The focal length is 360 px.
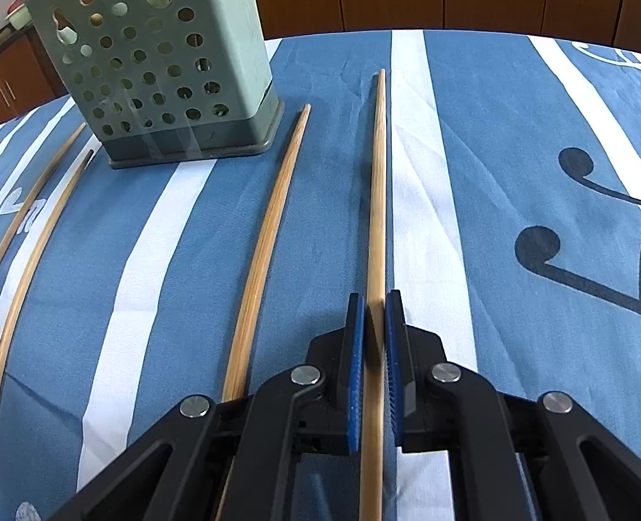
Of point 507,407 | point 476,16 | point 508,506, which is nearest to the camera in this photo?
point 508,506

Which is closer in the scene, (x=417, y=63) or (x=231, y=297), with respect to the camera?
(x=231, y=297)

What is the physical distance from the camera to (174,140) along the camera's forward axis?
19.9 cm

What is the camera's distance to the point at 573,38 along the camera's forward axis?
98.5cm

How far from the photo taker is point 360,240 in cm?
15.3

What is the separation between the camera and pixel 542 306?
11.9 cm

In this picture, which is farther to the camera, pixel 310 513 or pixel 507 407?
pixel 310 513

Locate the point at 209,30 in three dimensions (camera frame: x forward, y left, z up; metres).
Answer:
(0.137, 0.056, 0.103)

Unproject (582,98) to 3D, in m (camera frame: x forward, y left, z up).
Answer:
(0.186, -0.183, 0.111)

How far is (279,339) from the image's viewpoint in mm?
134

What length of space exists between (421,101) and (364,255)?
0.12 meters

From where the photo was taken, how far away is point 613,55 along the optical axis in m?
0.22

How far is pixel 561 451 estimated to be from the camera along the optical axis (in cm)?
4.9

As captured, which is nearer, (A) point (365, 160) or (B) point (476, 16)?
(A) point (365, 160)

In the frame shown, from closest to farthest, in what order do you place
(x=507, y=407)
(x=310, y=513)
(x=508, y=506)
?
(x=508, y=506) → (x=507, y=407) → (x=310, y=513)

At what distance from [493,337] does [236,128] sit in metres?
0.17

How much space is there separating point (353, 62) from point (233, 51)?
0.13 meters

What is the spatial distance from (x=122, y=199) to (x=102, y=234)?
2.8cm

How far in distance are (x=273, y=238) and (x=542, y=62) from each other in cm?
25.5

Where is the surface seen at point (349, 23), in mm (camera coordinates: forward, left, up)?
(1113, -79, 864)

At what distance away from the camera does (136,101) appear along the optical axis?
0.18 m

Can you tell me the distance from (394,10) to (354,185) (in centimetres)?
125.0

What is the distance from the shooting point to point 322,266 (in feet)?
0.49
